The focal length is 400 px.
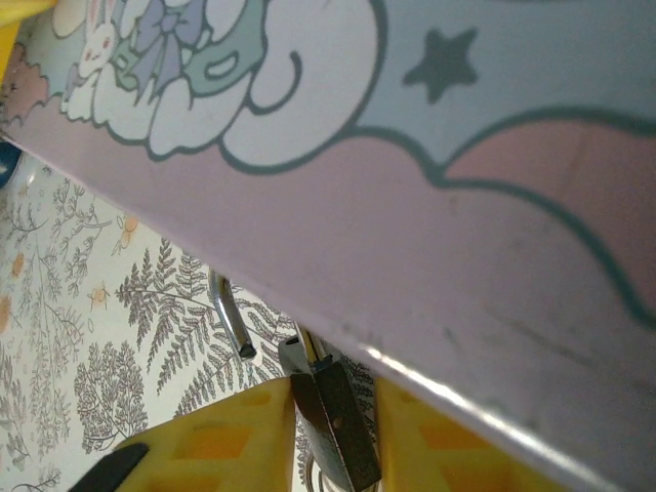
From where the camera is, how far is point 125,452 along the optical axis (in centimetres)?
6.1

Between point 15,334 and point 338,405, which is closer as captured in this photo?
point 338,405

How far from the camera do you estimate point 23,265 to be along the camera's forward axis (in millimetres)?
296

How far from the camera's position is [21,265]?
11.76 inches

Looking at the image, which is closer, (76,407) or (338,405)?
(338,405)

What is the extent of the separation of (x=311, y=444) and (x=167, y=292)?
0.110 meters

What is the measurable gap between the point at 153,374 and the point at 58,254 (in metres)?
0.144

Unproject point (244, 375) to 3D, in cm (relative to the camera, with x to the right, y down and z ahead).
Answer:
(-3.0, 4.5, 13.8)

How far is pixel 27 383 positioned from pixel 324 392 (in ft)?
0.864

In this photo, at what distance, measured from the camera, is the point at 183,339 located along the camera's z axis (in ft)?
0.532

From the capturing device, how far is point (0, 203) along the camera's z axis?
1.189 ft

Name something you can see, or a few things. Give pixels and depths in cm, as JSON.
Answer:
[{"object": "padlock", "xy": [330, 410], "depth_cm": 8.0}]

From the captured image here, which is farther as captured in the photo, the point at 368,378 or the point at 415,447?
the point at 368,378

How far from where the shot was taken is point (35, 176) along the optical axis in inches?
12.53

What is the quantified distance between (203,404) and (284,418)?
0.088 metres

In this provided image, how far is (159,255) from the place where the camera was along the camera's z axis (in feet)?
0.607

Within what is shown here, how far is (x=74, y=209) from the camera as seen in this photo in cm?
25.6

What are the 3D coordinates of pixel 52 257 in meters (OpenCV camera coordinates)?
(-0.185, 0.008, 0.264)
